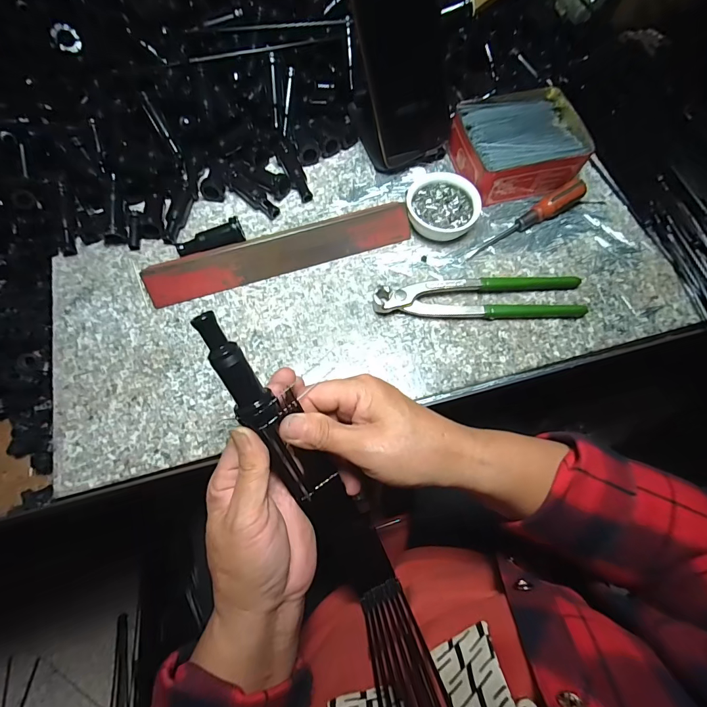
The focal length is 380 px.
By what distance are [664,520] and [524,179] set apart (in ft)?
1.061

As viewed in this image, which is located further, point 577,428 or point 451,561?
point 577,428

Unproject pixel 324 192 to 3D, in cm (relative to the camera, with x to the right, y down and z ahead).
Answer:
(-3.1, -17.6, 41.9)

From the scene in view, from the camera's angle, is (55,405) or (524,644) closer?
(524,644)

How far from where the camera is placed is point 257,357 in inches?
13.74

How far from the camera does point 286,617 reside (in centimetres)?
23.6

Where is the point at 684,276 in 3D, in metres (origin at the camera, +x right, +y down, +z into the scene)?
(0.334, -0.078, 0.385)

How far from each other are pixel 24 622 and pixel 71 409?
1019mm

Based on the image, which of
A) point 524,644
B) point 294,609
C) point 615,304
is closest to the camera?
point 524,644

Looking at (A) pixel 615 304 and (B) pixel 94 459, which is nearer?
(B) pixel 94 459

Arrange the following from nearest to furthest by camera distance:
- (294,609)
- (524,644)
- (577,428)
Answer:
1. (524,644)
2. (294,609)
3. (577,428)

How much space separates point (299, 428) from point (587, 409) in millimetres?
736

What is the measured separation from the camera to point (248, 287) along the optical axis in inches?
14.79

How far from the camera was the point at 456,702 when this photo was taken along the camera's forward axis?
0.676ft

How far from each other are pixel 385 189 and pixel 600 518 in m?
0.356

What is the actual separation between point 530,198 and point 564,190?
33 millimetres

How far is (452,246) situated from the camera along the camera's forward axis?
395 mm

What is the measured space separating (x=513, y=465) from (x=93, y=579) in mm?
1196

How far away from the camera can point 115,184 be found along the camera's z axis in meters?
0.384

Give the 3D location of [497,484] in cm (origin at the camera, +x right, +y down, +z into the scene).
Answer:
(9.0, 8.2, 23.9)

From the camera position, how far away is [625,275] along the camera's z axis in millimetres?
387

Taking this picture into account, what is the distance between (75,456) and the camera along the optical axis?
1.040 ft

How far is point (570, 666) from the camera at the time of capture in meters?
0.191
